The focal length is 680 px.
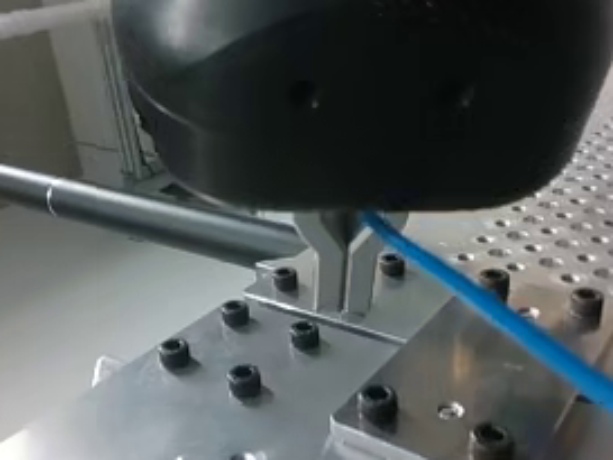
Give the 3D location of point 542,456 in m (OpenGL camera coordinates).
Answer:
(0.055, -0.053, -0.159)

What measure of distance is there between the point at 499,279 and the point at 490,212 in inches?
3.56

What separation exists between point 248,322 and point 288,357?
1.07 inches

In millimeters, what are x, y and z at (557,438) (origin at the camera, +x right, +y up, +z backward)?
(63, -52, -171)

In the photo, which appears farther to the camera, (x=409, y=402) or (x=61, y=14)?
(x=61, y=14)

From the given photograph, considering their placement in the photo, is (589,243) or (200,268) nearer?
(589,243)

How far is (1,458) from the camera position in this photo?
0.571 ft

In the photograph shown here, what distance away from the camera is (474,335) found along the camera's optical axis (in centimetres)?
21.0

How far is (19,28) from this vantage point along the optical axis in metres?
1.64

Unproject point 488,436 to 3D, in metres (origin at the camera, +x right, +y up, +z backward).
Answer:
(0.044, -0.050, -0.163)

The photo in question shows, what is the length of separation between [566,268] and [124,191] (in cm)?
29.5

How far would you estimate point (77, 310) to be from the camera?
1781mm

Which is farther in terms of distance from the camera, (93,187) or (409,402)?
(93,187)

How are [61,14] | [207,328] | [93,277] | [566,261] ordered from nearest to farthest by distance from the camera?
[207,328], [566,261], [61,14], [93,277]

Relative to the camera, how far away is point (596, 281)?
248 millimetres

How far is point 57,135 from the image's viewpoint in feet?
8.34

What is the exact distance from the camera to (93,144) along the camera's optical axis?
245.9 cm

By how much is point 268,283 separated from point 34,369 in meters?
1.44

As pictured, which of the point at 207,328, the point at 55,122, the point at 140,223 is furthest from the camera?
the point at 55,122

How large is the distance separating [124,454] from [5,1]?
2.38 metres

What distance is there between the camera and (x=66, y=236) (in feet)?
7.45

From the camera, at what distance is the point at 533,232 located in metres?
0.29

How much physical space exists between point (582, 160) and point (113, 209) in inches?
11.30
